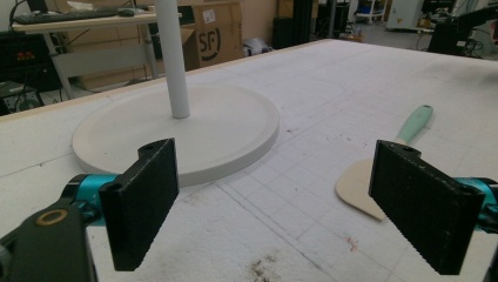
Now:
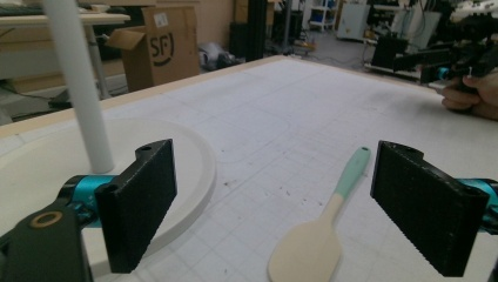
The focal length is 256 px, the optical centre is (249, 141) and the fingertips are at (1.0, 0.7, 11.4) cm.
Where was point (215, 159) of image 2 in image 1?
[278, 113]
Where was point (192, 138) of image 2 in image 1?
[254, 97]
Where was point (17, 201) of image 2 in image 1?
[119, 135]
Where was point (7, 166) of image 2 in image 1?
[107, 113]
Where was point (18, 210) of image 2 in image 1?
[121, 141]
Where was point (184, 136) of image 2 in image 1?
[249, 96]
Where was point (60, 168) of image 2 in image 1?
[148, 115]
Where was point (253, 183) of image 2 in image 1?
[314, 131]
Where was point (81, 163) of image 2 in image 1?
[165, 112]
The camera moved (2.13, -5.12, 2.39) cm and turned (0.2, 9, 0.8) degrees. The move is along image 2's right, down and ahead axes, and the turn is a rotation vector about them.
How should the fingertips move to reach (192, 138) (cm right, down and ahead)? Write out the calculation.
Match in image 1: (254, 97)
Lens distortion: small
Corrected for the turn = (254, 97) rotated by (-0.2, -9, -0.8) degrees = (213, 98)
Parallax in y = 98 − 138 = -40 px
Pixels from centre = 98 − 141 = -43 px
Depth = (focal length × move down − pixels from centre × move ahead) ÷ parallax = (256 × (-5.12) − (-43) × 2.39) ÷ (-40) = (-1310.72 − (-102.77)) ÷ (-40) = -1207.95 ÷ (-40) = 30.2 cm
Right of the camera = (x − centre x) × depth ÷ focal length = (192 − 249) × 30.2 ÷ 256 = -6.7 cm
Down from the camera = (y − centre y) × depth ÷ focal length = (138 − 141) × 30.2 ÷ 256 = -0.4 cm
Offset = (right, down, depth) − fingertips = (-6.7, -0.4, 30.2) − (1.0, 0.7, 11.4) = (-7.7, -1.1, 18.8) cm
Would the fingertips close on that exact spot? no
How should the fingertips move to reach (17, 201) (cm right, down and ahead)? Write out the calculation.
Match in image 1: (119, 135)
Lens distortion: small
Corrected for the turn = (119, 135) rotated by (-0.2, -9, -0.8) degrees = (63, 138)
Parallax in y = 138 − 201 = -63 px
Pixels from centre = 138 − 141 = -3 px
Depth = (focal length × move down − pixels from centre × move ahead) ÷ parallax = (256 × (-5.12) − (-3) × 2.39) ÷ (-63) = (-1310.72 − (-7.17)) ÷ (-63) = -1303.55 ÷ (-63) = 20.7 cm
Right of the camera ≈ -19.0 cm
Down from the camera ≈ 4.9 cm
Offset = (right, down, depth) − fingertips = (-19.0, 4.9, 20.7) − (1.0, 0.7, 11.4) = (-20.0, 4.2, 9.3) cm
Would the fingertips close on that exact spot? no
